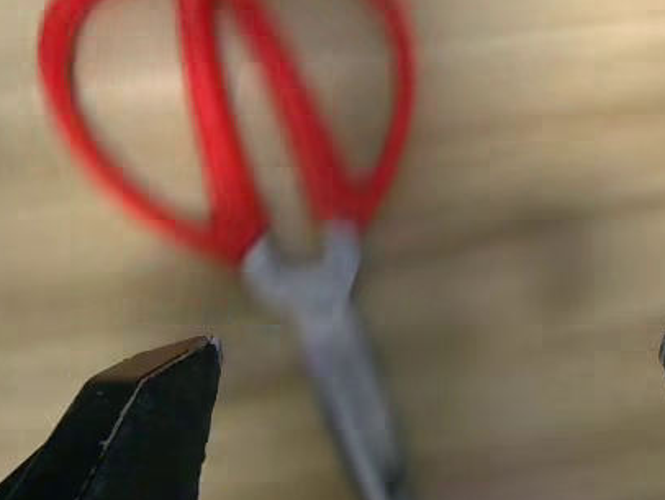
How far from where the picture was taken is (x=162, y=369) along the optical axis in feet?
0.271

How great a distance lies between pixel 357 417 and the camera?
0.496 ft

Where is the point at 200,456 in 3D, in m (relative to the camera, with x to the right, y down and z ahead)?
(-0.019, 0.030, 0.092)

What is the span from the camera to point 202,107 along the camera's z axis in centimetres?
15.6

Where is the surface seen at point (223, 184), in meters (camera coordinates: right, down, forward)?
(-0.025, -0.015, 0.155)

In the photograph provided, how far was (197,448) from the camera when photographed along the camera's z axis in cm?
9.2

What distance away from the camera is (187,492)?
0.086 meters

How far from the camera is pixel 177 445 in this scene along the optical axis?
0.274 ft

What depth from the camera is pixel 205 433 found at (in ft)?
0.315

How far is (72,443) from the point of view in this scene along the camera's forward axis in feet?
0.223

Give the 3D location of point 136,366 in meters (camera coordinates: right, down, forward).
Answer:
(-0.025, 0.015, 0.085)

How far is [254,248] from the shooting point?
15.4 cm
